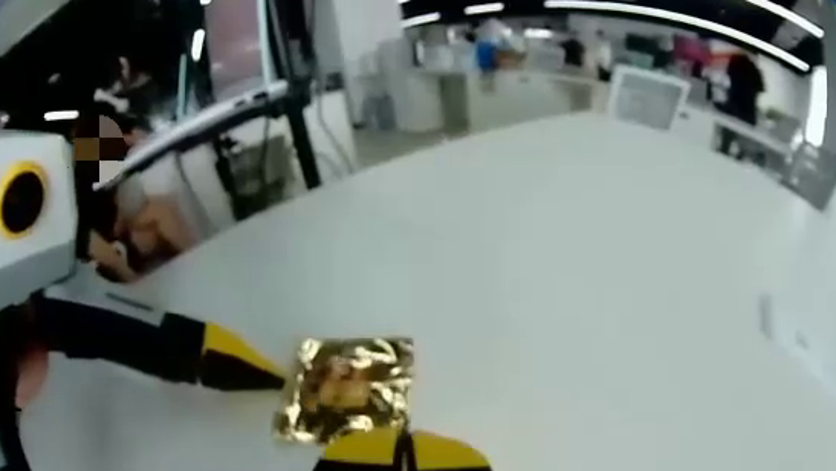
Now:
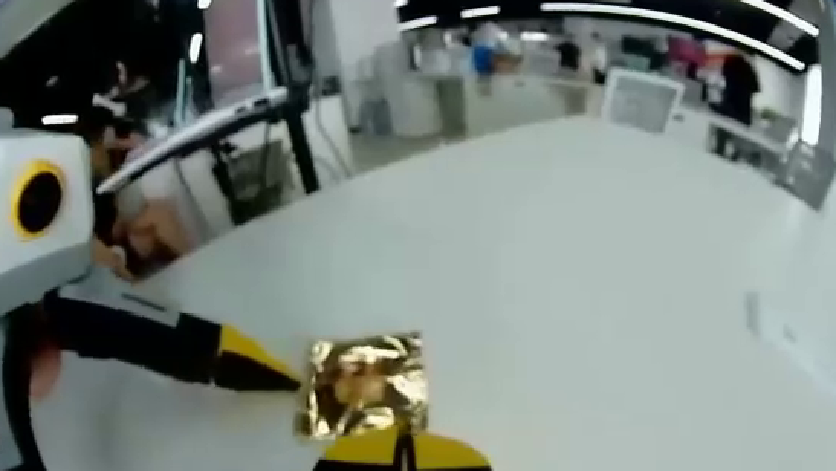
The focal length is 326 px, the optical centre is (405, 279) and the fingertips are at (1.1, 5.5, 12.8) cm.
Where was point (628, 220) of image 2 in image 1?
[638, 220]
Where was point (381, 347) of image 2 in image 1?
[372, 350]
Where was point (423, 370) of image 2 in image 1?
[411, 378]
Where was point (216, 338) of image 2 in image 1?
[200, 337]
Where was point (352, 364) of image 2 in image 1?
[341, 367]
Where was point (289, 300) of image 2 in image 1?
[286, 298]
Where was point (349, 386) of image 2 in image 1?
[335, 389]
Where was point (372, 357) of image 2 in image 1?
[362, 359]
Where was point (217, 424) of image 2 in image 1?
[206, 425]
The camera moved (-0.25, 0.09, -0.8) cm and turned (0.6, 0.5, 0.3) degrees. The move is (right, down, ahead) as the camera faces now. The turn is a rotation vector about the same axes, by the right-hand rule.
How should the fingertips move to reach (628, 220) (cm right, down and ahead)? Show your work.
In image 1: (638, 220)
Lens distortion: too large to triangulate
Estimated depth ≈ 24.8 cm
Right of the camera ≈ 20.8 cm
Down from the camera ≈ -5.5 cm
From the fingertips = (right, down, depth) − fingertips = (20.8, -5.5, 24.8) − (1.1, 5.5, 12.8) = (19.7, -11.0, 12.0) cm
Would the fingertips close on that exact spot? no
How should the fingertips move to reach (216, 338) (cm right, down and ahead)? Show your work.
In image 1: (200, 337)
Lens distortion: too large to triangulate
Estimated depth ≈ 13.4 cm
Right of the camera ≈ -9.0 cm
Down from the camera ≈ 2.8 cm
From the fingertips = (right, down, depth) − fingertips = (-9.0, 2.8, 13.4) − (1.1, 5.5, 12.8) = (-10.1, -2.7, 0.6) cm
Would the fingertips close on that exact spot? no
